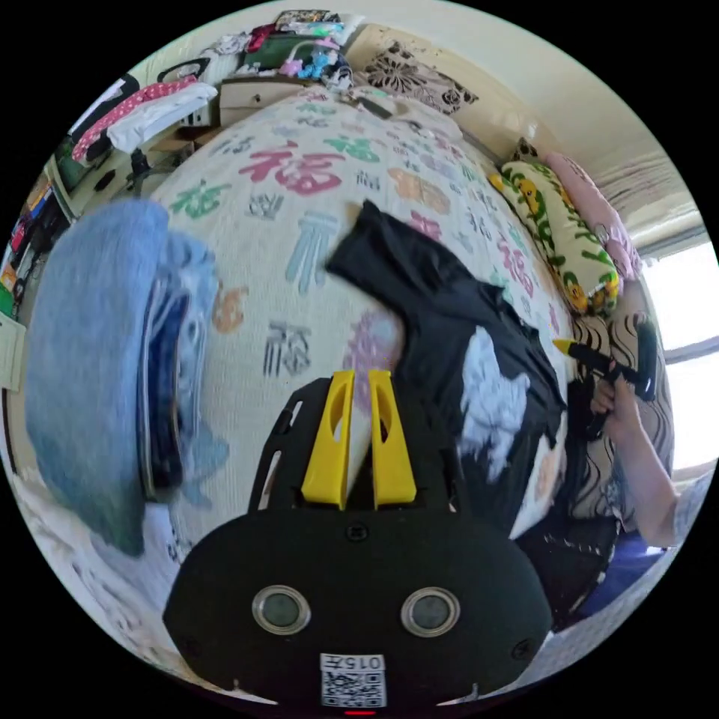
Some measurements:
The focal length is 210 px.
How much depth separates the spot at pixel (220, 512) from the spot at pixel (352, 275)?
around 12.1 cm
what depth is the spot at pixel (506, 452) at
around 40.8 cm
In this picture, how far from the camera is the spot at pixel (480, 373)?
around 40.4 cm
